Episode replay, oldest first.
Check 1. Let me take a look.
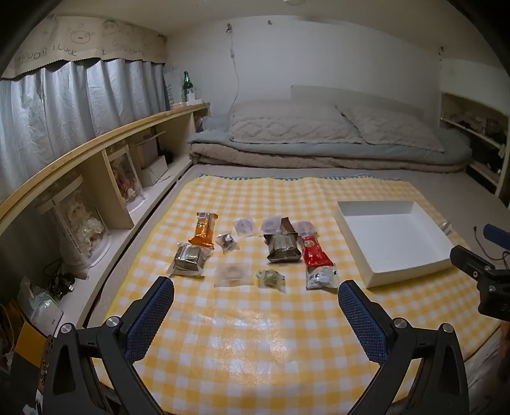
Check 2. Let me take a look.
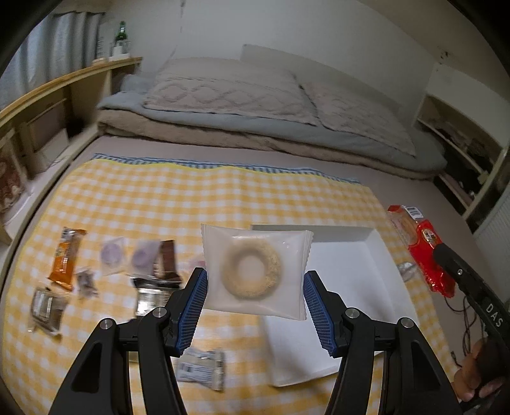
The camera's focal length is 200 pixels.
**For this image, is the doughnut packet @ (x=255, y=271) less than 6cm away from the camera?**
no

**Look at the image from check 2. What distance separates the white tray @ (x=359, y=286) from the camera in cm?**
36.4

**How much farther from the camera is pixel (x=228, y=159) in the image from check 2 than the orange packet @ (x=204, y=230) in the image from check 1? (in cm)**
19.1

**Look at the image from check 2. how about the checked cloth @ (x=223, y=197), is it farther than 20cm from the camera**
yes

